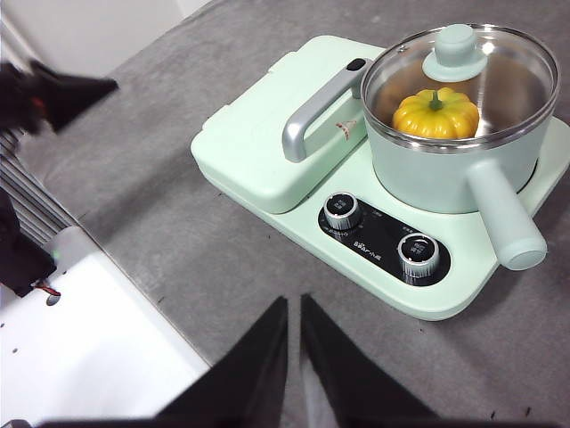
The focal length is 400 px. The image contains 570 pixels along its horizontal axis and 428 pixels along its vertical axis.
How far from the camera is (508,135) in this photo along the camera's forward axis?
299mm

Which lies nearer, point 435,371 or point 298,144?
point 435,371

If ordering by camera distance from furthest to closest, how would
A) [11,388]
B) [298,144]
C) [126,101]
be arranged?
[126,101] > [11,388] > [298,144]

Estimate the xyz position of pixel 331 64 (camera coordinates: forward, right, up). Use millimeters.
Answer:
(496, 49, 183)

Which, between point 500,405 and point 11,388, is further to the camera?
point 11,388

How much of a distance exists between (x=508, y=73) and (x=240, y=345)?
368 mm

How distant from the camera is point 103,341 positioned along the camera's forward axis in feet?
1.471

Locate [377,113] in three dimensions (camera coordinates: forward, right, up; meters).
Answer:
(0.384, 0.081, 0.095)

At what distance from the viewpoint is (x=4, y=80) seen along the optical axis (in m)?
0.385

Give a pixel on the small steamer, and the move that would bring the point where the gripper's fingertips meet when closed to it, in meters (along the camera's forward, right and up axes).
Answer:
(445,169), offset (0.201, 0.123, 0.064)

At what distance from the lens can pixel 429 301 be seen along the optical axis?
1.064ft

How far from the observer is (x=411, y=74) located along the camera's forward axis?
0.392m

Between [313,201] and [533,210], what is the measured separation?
20.1 cm

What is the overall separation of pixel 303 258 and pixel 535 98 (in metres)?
0.264

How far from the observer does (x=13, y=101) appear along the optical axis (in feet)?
1.303

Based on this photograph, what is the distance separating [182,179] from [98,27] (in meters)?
1.108

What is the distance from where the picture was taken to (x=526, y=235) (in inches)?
10.54

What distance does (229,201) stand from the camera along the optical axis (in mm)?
530
